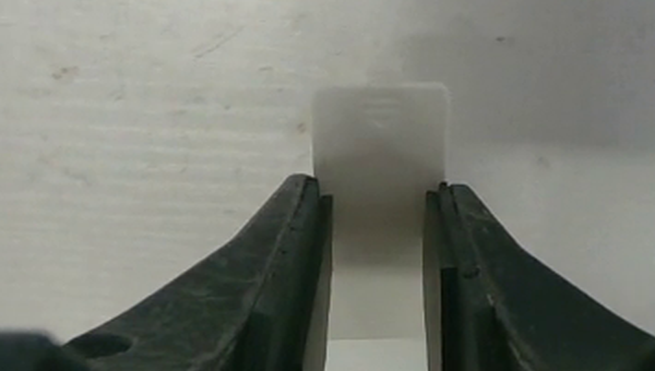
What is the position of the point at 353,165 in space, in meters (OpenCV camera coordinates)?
(0.005, -0.004, 0.147)

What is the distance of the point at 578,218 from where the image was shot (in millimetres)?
190

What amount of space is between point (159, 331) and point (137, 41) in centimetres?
11.0

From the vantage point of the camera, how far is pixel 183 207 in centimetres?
20.2

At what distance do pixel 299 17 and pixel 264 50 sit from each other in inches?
0.45

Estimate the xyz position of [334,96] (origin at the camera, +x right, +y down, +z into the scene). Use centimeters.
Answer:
(0.2, -1.5, 13.8)

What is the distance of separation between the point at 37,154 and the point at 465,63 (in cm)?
10.4

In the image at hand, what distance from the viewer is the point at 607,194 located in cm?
18.5

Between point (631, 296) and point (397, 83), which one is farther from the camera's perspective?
point (631, 296)

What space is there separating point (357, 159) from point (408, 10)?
3.9 cm

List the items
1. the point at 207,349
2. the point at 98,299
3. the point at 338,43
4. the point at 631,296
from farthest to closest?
1. the point at 98,299
2. the point at 631,296
3. the point at 338,43
4. the point at 207,349

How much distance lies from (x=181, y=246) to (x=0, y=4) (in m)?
0.07

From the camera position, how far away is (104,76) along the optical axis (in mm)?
184

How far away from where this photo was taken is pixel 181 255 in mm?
211

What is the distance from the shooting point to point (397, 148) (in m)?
0.14

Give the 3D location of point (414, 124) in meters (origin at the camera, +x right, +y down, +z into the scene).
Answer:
(0.015, -0.011, 0.139)

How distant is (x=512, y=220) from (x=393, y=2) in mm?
62

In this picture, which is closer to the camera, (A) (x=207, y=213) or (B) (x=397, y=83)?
(B) (x=397, y=83)

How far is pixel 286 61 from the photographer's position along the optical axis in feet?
0.58

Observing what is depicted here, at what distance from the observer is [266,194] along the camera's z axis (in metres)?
0.20

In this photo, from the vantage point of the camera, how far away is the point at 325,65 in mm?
175

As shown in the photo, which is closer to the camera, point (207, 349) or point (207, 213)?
point (207, 349)

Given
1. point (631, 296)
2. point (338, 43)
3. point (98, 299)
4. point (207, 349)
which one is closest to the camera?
point (207, 349)
